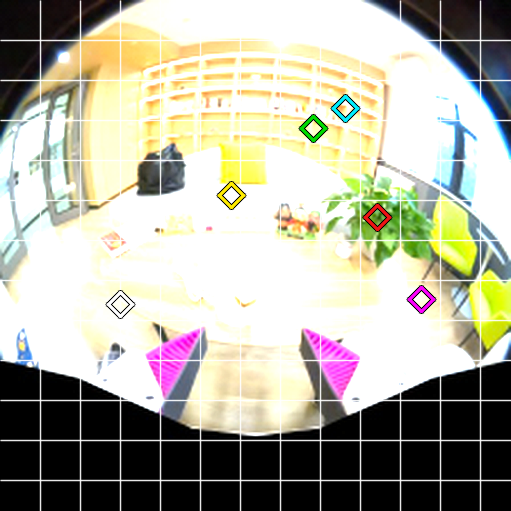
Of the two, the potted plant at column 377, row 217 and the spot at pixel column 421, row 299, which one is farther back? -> The farther one is the spot at pixel column 421, row 299.
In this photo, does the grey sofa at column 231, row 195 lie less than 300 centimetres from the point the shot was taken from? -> yes
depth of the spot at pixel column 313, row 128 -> Close to 249.3 centimetres.
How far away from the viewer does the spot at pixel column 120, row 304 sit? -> Approximately 89.8 centimetres.
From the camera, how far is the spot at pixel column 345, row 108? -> About 215.9 centimetres from the camera.
